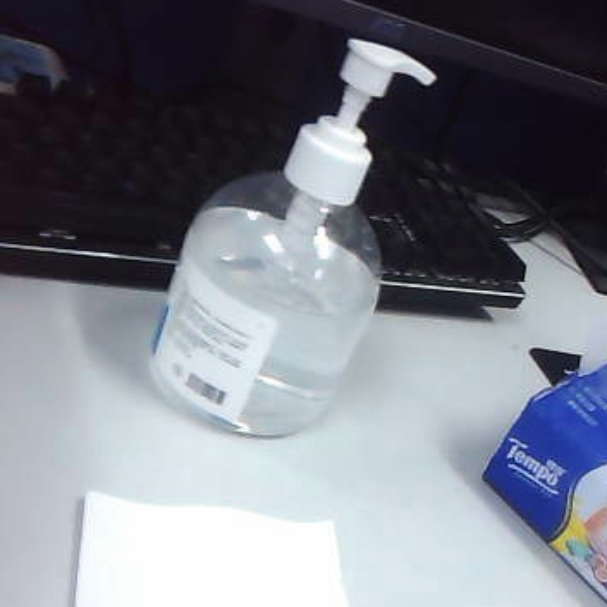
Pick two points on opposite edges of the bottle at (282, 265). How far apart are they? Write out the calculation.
Physical size ≈ 16.4 cm
Opposite edges: (230, 431), (353, 41)
Size in the image = √((353 - 230)² + (431 - 41)²) = 409 px
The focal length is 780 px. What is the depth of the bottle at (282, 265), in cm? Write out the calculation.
Distance = focal length × physical size / size in the image = 780 × 16.4 / 409 = 31.3 cm
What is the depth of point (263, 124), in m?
0.503
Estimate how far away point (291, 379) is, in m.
0.327
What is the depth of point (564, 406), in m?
0.357
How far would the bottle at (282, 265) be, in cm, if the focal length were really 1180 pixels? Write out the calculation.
Distance = focal length × physical size / size in the image = 1180 × 16.4 / 409 = 47.3 cm
